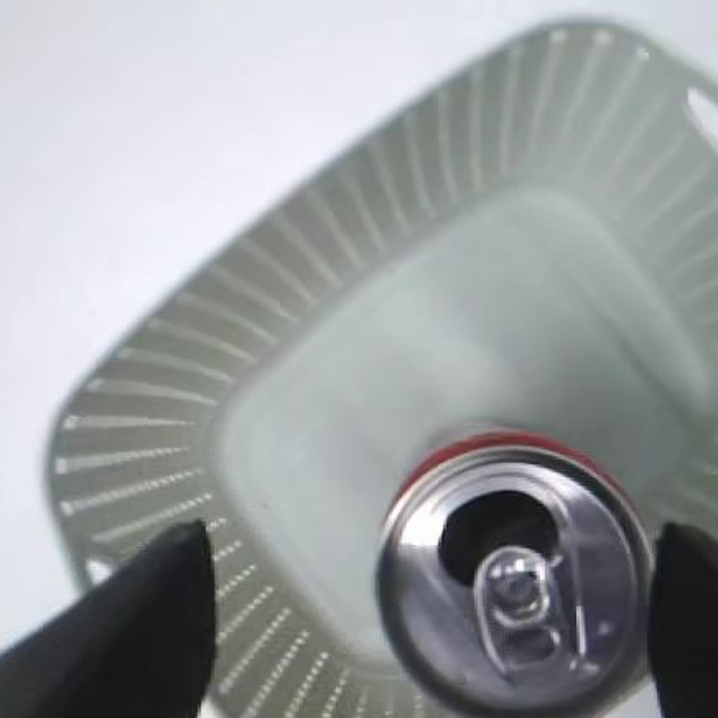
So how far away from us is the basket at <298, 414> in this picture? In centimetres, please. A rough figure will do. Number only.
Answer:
30
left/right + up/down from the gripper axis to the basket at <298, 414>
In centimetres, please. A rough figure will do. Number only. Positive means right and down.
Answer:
-4, 5
